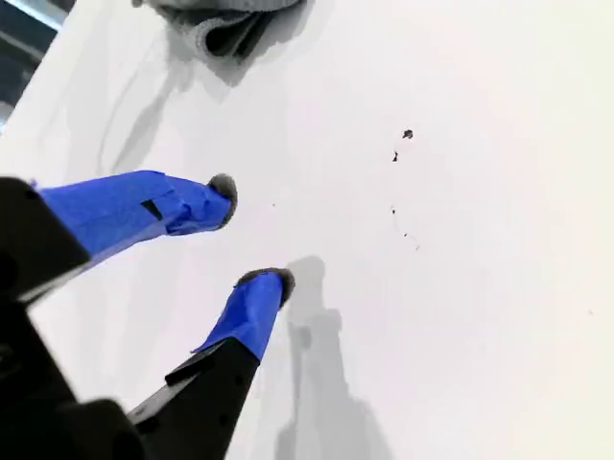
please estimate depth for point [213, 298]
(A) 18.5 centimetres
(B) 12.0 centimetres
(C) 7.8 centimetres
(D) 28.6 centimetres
(A) 18.5 centimetres
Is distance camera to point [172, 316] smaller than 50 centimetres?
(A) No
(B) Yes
(B) Yes
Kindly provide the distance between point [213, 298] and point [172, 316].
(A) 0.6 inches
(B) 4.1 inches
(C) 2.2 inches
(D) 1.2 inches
(D) 1.2 inches
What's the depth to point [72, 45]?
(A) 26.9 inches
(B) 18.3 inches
(B) 18.3 inches
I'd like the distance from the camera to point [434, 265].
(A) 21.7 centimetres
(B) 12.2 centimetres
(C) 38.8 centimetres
(B) 12.2 centimetres
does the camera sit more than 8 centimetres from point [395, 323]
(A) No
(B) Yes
(B) Yes
